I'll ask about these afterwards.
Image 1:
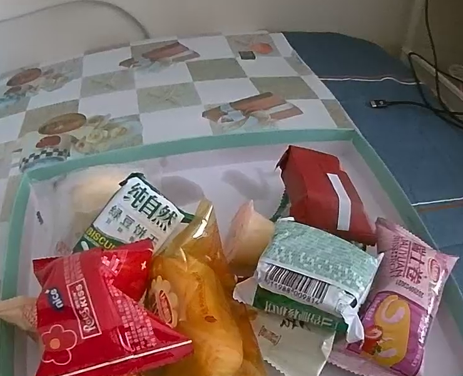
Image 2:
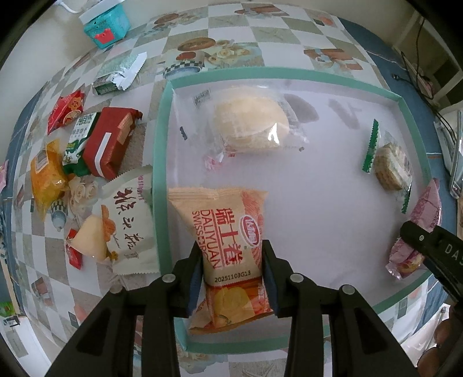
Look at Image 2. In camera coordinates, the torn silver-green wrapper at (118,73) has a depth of 14.6 cm.
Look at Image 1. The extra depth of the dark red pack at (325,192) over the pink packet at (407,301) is 4.3 cm.
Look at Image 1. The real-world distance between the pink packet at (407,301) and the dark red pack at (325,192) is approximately 8.4 cm.
